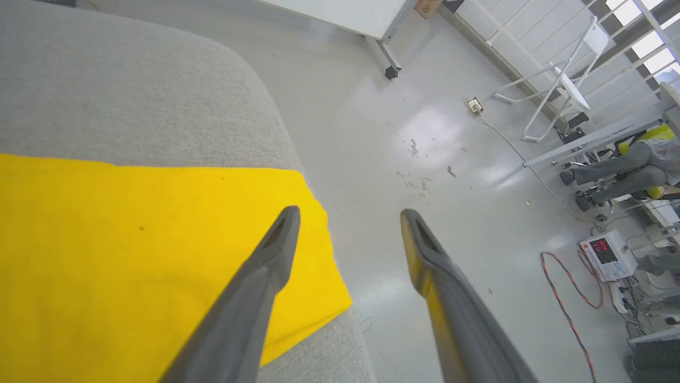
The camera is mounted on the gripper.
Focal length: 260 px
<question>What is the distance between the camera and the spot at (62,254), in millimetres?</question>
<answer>139 millimetres.</answer>
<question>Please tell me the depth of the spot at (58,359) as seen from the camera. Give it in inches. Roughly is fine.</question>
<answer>5 inches.</answer>
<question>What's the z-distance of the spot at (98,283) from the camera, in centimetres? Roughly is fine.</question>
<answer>14 centimetres.</answer>
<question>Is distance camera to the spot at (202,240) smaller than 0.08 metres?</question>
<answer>No.</answer>
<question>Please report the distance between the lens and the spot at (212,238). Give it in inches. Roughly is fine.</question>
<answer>7 inches.</answer>
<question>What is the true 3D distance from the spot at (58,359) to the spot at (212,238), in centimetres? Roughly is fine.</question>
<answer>10 centimetres.</answer>
